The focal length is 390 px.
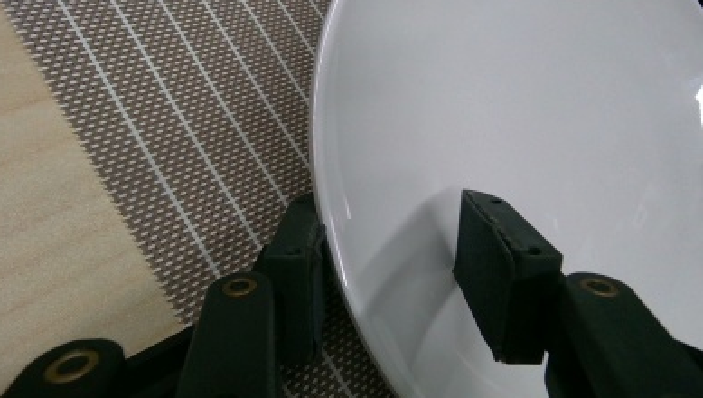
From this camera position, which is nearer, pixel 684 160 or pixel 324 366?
pixel 324 366

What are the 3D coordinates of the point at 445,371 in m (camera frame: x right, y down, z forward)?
(0.022, 0.040, 0.088)

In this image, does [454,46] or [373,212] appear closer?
[373,212]

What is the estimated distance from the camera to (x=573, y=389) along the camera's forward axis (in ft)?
0.204

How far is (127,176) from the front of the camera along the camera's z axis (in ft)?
0.333

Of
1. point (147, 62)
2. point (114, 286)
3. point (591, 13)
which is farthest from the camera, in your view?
point (591, 13)

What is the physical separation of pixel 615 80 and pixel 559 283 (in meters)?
0.139

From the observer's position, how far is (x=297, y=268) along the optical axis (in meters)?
0.072

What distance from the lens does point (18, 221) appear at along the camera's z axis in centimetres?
9.0

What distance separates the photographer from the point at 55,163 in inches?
3.82

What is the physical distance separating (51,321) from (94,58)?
0.070m

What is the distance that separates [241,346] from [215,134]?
74 millimetres

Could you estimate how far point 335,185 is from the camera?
0.298 feet

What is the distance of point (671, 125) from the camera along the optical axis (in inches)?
6.64

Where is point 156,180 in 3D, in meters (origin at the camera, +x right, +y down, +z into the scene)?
(-0.051, -0.005, 0.104)

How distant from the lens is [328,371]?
10.1cm

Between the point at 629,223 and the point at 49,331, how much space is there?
0.607 feet

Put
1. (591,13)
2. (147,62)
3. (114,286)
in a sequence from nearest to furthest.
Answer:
(114,286) → (147,62) → (591,13)

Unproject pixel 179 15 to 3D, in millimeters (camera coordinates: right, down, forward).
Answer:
(-54, -58, 125)

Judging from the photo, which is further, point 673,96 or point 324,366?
point 673,96

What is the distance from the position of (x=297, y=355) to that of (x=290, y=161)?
62 mm

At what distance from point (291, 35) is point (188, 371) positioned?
11.8cm

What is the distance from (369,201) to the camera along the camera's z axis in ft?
0.308
